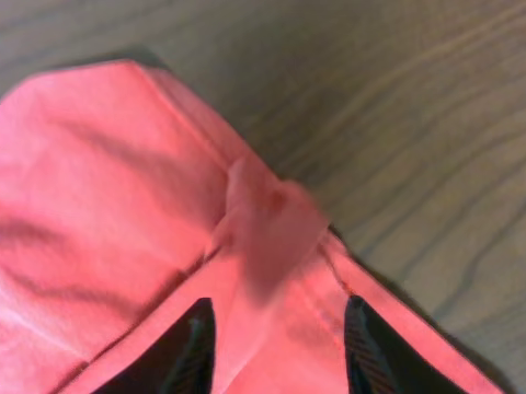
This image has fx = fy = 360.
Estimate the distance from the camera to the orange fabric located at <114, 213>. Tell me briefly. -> 17.2 cm.
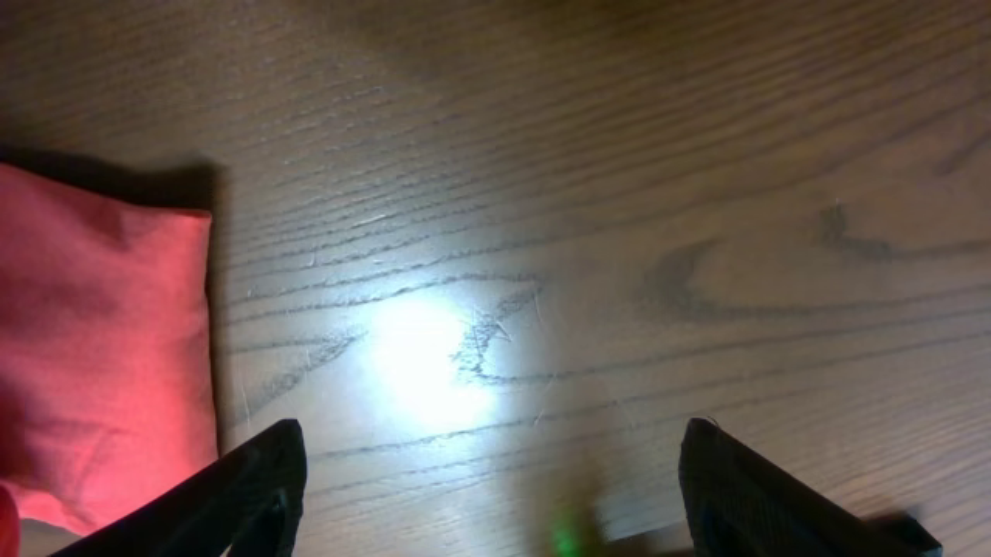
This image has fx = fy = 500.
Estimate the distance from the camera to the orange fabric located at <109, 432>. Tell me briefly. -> 20.2 cm.
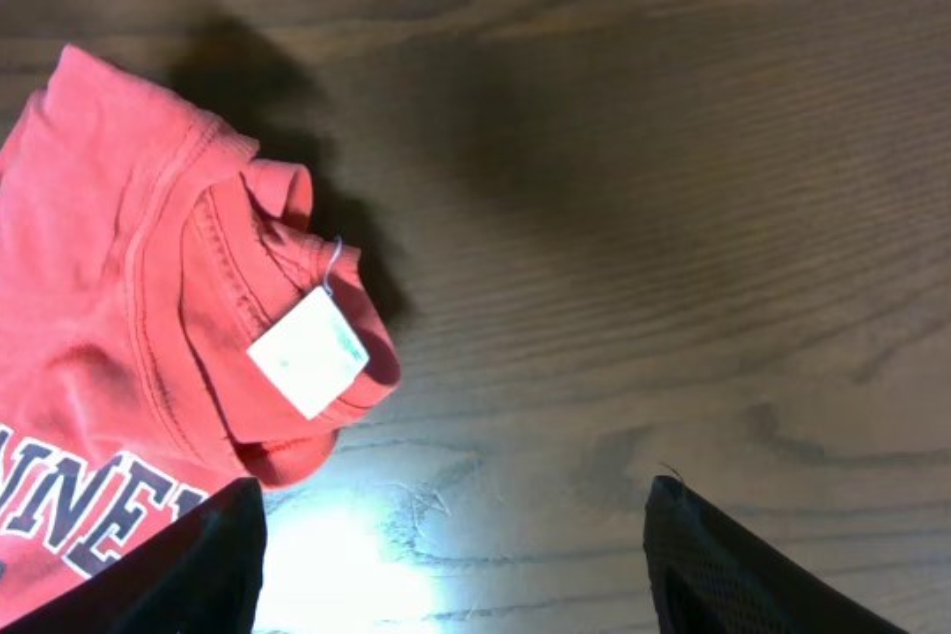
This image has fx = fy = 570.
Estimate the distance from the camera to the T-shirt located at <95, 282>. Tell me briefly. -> 18.7 cm.
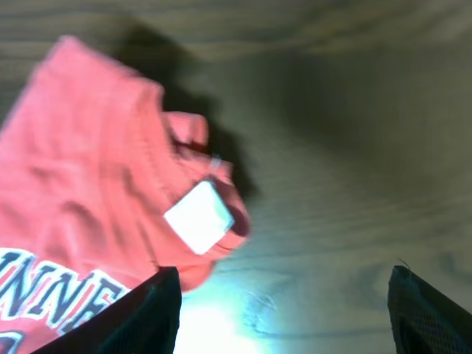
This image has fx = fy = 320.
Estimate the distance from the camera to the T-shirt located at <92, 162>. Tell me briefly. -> 19.0 cm.
